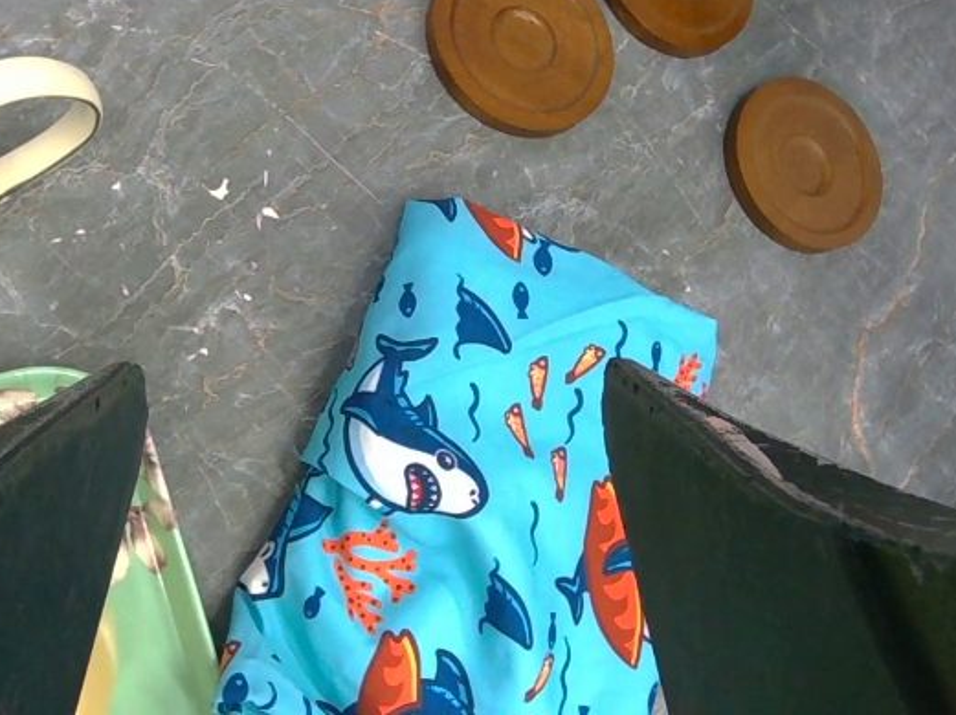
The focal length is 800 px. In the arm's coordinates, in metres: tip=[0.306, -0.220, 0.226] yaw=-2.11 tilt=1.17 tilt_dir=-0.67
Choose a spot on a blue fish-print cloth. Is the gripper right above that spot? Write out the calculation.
Blue fish-print cloth: pixel (433, 600)
Going straight down, the gripper lands at: (231, 443)
Offset right in the image: about 0.083 m
Offset up in the image: about -0.065 m
Image right, in the arm's axes = (cos(yaw), sin(yaw)) = (cos(-2.11), sin(-2.11)) = (-0.513, -0.858)
Image up, in the arm's axes = (-sin(yaw), cos(yaw)) = (0.858, -0.513)
Move = offset right * image right + offset up * image up = 0.083 * (-0.513, -0.858) + (-0.065) * (0.858, -0.513) = (-0.098, -0.038) m
Goal = tip + move = (0.306, -0.220) + (-0.098, -0.038) = (0.208, -0.258) m
Distance to move = sqrt((-0.098)^2 + (-0.038)^2) = 0.105 m
Lined up (within 0.02 m)? 0.105 >= 0.02, so no
